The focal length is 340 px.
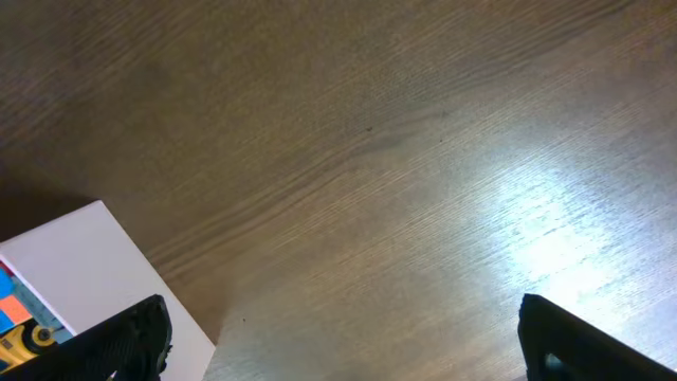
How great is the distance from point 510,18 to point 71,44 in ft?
1.185

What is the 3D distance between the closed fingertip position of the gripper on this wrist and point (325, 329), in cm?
28.0

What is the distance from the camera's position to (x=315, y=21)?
0.912 ft

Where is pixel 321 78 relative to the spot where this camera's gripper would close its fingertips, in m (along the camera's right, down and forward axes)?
(-0.012, -0.128, 0.195)

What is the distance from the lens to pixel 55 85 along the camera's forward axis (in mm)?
286

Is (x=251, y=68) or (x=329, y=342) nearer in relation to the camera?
(x=251, y=68)

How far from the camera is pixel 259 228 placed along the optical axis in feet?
1.057

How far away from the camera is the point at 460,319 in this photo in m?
0.353

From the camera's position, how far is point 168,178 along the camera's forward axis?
0.308 metres

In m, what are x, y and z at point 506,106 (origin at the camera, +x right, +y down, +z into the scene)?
(0.149, -0.072, 0.299)

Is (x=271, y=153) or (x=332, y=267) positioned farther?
(x=332, y=267)

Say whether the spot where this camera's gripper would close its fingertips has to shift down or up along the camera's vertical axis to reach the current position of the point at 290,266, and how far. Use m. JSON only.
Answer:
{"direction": "down", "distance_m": 0.040}

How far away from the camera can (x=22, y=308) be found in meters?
0.281

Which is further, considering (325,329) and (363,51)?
(325,329)

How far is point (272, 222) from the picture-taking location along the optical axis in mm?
321

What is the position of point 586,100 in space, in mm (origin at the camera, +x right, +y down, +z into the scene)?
(221, -78, 299)

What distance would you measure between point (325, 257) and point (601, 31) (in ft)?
1.015

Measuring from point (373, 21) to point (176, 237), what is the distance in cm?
26.1

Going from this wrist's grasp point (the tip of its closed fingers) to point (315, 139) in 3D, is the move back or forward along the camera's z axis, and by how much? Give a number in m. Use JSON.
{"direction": "forward", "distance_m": 0.208}

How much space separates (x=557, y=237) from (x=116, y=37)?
43.4 centimetres

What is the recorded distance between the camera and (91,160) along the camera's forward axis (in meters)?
0.303

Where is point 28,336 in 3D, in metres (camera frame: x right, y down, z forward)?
(-0.281, 0.134, 0.312)

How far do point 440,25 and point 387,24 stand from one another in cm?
4.4

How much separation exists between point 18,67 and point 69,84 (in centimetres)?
4.0

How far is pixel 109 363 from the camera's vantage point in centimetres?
7.1
